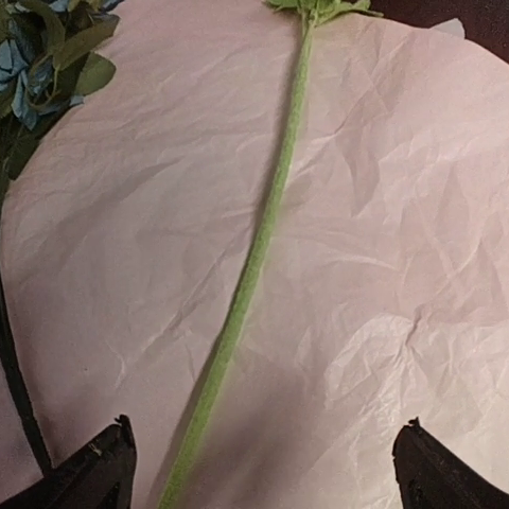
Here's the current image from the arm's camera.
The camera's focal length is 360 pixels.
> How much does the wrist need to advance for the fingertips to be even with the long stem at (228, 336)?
Looks like 0.063 metres.
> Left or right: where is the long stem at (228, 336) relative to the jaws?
Left, I think.
